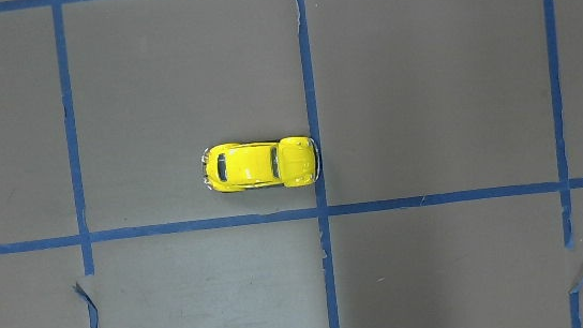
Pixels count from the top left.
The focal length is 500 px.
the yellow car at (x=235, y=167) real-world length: 0.11 metres
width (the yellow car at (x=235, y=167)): 0.04 metres
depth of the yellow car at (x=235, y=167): 0.46 metres
